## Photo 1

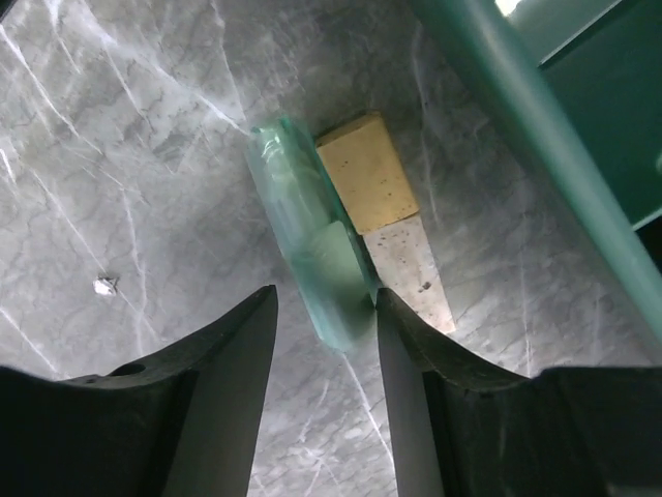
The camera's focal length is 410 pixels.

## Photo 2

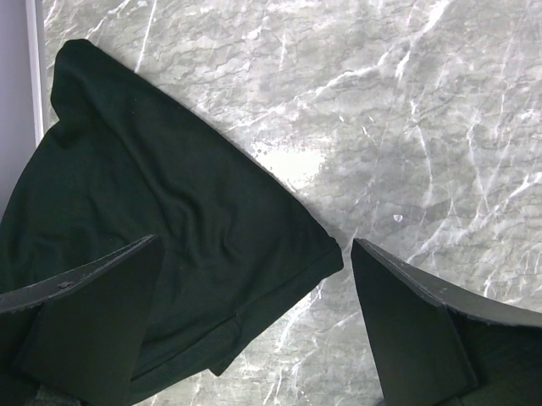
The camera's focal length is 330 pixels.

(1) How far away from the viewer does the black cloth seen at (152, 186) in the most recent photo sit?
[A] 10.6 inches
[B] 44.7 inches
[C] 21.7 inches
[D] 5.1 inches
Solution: A
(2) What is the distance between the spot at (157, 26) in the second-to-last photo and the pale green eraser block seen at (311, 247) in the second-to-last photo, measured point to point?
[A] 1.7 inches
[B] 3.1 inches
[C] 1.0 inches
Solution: B
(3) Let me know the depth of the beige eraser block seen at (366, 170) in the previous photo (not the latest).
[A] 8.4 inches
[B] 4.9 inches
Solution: B
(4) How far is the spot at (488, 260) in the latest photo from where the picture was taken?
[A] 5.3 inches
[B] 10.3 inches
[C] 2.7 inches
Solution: B
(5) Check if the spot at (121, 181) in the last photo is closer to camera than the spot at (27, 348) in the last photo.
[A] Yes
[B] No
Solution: B
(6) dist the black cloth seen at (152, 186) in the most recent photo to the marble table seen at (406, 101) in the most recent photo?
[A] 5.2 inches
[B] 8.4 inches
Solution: B
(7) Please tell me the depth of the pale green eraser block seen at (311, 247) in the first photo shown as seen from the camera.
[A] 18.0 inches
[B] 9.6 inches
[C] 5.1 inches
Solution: C
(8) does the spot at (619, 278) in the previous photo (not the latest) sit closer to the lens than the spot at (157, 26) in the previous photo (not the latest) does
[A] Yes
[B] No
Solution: A
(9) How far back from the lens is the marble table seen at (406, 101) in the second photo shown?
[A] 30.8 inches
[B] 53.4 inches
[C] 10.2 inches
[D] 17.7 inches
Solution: C
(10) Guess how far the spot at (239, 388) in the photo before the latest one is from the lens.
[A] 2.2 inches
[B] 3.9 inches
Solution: B
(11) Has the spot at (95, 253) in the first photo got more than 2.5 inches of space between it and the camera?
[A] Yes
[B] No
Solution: A
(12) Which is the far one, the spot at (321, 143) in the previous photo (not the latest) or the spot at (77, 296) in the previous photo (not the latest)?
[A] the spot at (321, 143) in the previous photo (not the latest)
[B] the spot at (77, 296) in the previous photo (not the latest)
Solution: B
